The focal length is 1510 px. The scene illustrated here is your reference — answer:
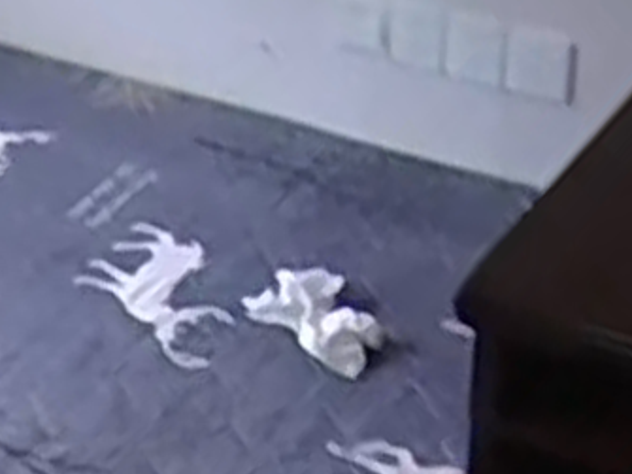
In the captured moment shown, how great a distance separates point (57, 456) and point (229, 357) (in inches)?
9.50

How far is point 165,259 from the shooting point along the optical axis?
6.605 ft

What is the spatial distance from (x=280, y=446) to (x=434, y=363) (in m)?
0.222

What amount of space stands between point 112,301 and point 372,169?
17.12 inches

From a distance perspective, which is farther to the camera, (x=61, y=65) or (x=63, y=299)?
(x=61, y=65)

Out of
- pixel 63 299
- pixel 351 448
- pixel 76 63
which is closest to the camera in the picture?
pixel 351 448

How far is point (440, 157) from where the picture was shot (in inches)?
88.31

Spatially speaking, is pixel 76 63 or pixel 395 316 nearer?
pixel 395 316

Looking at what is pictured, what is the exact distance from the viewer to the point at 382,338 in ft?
5.916

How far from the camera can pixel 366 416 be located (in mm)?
1751

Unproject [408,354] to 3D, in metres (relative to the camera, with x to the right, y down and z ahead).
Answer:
(0.112, 0.142, 1.827)

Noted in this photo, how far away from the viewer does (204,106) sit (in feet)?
7.805

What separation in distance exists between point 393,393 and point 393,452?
0.097 metres

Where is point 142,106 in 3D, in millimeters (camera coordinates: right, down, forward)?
(-272, -203, 2377)

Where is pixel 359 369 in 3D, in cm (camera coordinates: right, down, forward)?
(5.2, 15.9, 181.1)

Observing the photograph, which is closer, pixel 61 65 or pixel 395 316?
pixel 395 316

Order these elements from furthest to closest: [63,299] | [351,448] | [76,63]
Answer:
1. [76,63]
2. [63,299]
3. [351,448]

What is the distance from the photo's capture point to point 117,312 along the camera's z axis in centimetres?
193.9

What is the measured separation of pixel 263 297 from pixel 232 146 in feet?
1.403

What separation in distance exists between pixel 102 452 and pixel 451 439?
39.9 centimetres

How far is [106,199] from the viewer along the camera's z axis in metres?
2.140

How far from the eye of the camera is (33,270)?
79.40 inches

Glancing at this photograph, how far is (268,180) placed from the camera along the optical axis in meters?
2.213
